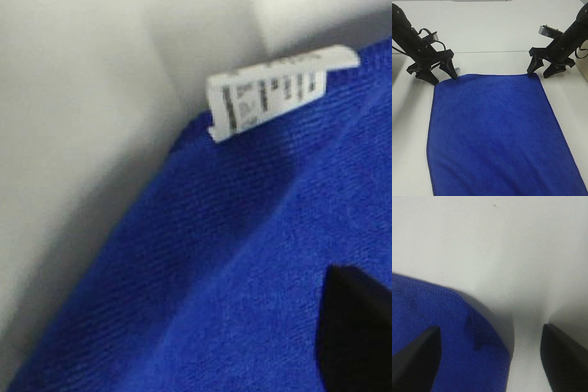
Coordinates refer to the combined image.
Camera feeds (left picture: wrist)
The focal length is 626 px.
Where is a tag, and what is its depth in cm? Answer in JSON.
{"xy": [278, 88], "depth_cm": 12.2}
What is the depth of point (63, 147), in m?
0.130
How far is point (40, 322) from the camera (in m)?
0.136
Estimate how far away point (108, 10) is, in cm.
12.8
